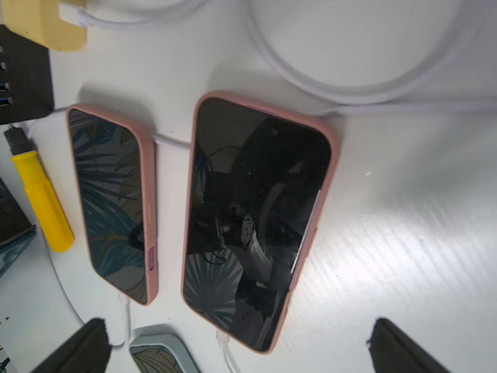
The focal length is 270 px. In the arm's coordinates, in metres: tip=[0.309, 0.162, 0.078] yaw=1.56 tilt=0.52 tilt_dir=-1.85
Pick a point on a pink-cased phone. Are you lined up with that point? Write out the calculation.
Pink-cased phone: at (139, 131)
Going straight down, the gripper lands at: (293, 247)
Offset right in the image ≈ -0.102 m
Offset up in the image ≈ 0.049 m
Image right, in the arm's axes = (cos(yaw), sin(yaw)) = (cos(1.56), sin(1.56)) = (0.011, 1.000)
Image up, in the arm's axes = (-sin(yaw), cos(yaw)) = (-1.000, 0.011)
Move = offset right × image right + offset up × image up = -0.102 × (0.011, 1.000) + 0.049 × (-1.000, 0.011) = (-0.050, -0.101) m
Goal = tip + move = (0.309, 0.162) + (-0.050, -0.101) = (0.259, 0.061) m
Length of the move = √((-0.050)² + (-0.101)²) = 0.113 m
Lined up (within 0.02 m)? 0.113 ≥ 0.02, so no
